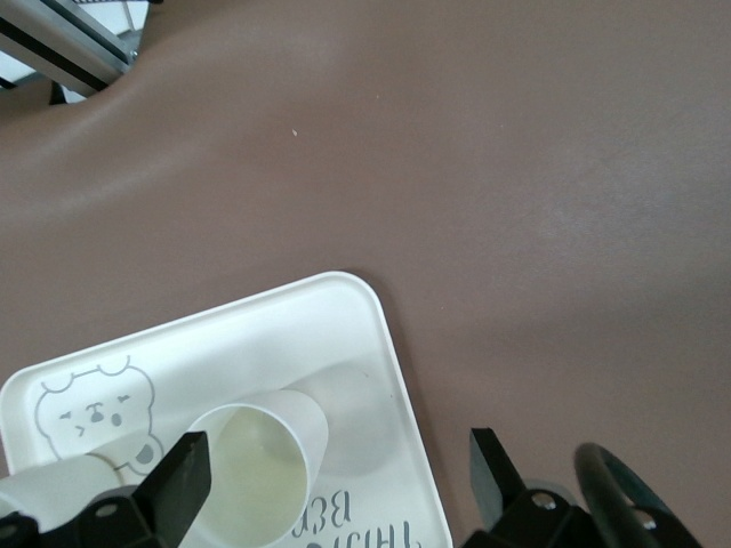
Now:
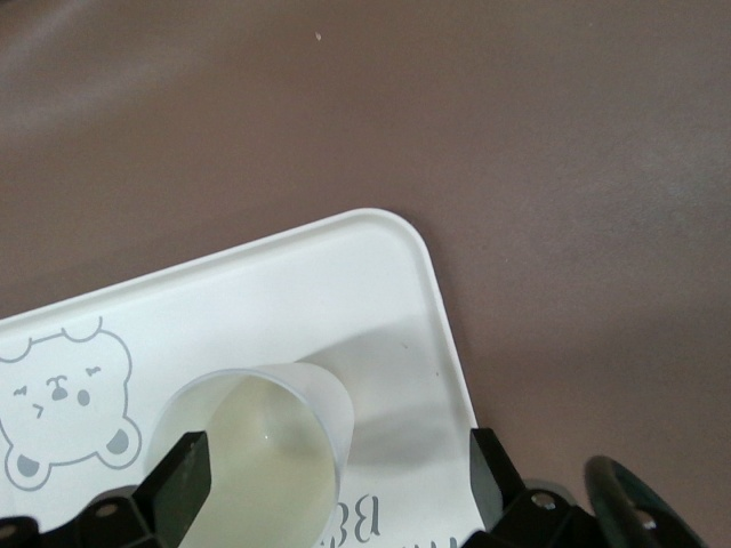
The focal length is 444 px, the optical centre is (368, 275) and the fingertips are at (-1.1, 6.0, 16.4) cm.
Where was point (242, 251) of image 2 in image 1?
[236, 305]
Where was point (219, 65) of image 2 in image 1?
[218, 156]
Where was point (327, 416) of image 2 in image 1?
[303, 431]
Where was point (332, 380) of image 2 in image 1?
[310, 403]
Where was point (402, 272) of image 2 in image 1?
[362, 318]
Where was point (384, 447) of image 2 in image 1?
[352, 452]
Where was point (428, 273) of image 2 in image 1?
[381, 321]
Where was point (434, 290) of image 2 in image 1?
[386, 334]
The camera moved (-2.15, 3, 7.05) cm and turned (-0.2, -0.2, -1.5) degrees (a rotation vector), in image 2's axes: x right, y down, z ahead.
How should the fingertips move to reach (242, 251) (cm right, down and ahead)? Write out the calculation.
Same point in image 1: (236, 305)
Lens distortion: small
With the camera's turn undone = (236, 305) rotated by (0.2, 0.2, 1.5) degrees = (237, 300)
Disparity in y = 300 - 251 = 49 px
Pixels from centre = 300 - 275 = 25 px
Depth = (focal length · move down - pixels from centre · move ahead) / disparity = (444 · 3 - 25 · 7.05) / 49 = (1332 - 176.25) / 49 = 1155.75 / 49 = 23.6 cm
Right of the camera = (x - centre x) · depth / focal length = (242 - 368) · 23.6 / 444 = -6.7 cm
Down from the camera = (y - centre y) · depth / focal length = (251 - 275) · 23.6 / 444 = -1.3 cm
From the fingertips = (right, down, depth) - fingertips = (-6.7, -1.3, 23.6) - (-1.1, 6.0, 16.4) = (-5.6, -7.3, 7.2) cm
Would closing now pinch that exact spot? no
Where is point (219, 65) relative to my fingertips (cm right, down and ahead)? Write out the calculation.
Same point in image 1: (218, 156)
Lens distortion: small
With the camera's turn undone = (218, 156) rotated by (0.2, 0.2, 1.5) degrees = (223, 151)
Disparity in y = 151 - 65 = 86 px
Pixels from centre = 151 - 275 = -124 px
Depth = (focal length · move down - pixels from centre · move ahead) / disparity = (444 · 3 - (-124) · 7.05) / 86 = (1332 - (-874.2)) / 86 = 2206.2 / 86 = 25.7 cm
Right of the camera ≈ -8.7 cm
Down from the camera ≈ -12.3 cm
From the fingertips = (right, down, depth) - fingertips = (-8.7, -12.3, 25.7) - (-1.1, 6.0, 16.4) = (-7.6, -18.3, 9.3) cm
Would closing now pinch that exact spot? no
